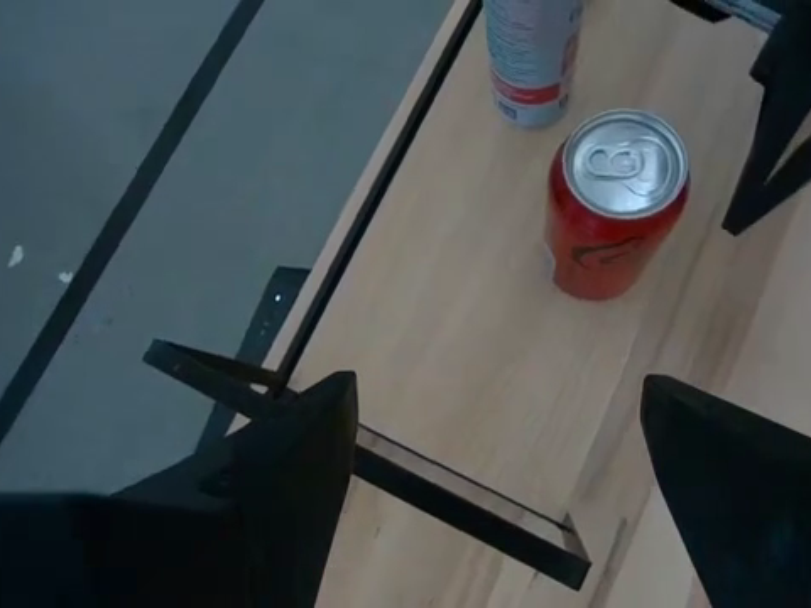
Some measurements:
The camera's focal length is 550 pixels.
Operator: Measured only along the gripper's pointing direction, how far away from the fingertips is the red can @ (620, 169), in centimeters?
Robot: 14.7
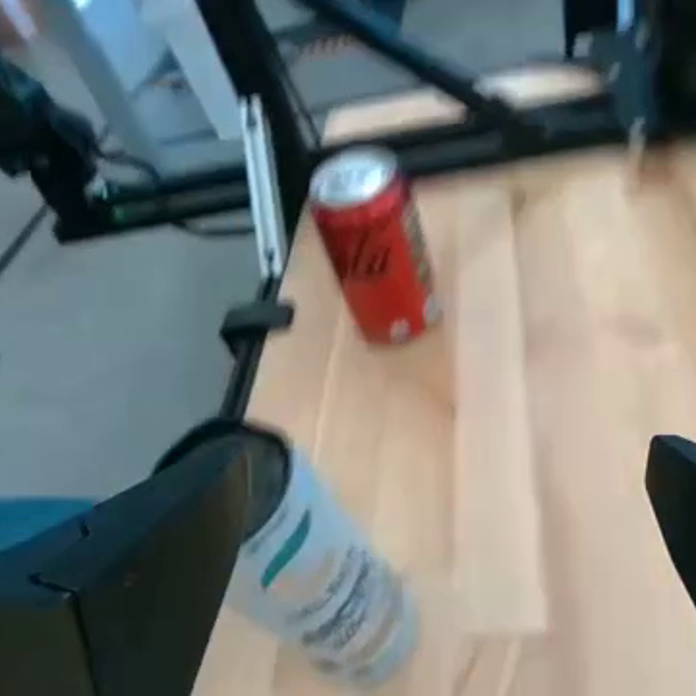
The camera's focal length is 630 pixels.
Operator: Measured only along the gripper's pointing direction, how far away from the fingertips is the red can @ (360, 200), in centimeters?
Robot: 28.1
